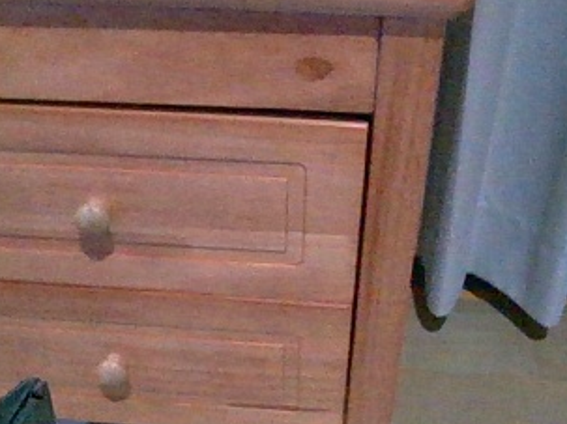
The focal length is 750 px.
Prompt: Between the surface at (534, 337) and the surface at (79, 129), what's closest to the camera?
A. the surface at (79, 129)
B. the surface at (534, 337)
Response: A

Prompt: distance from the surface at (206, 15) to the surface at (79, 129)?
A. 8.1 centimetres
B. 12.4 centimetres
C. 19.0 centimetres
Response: B

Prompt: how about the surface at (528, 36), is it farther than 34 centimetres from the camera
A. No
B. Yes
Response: B

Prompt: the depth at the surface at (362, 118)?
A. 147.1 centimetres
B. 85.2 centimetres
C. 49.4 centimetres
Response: C

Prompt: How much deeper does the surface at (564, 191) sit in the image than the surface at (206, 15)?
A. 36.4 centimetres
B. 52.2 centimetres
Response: A

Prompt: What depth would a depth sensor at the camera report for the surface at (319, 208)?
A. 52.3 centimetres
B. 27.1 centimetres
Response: A

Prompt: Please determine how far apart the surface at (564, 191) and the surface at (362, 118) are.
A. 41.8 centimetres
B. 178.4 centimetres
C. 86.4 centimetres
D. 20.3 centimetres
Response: A

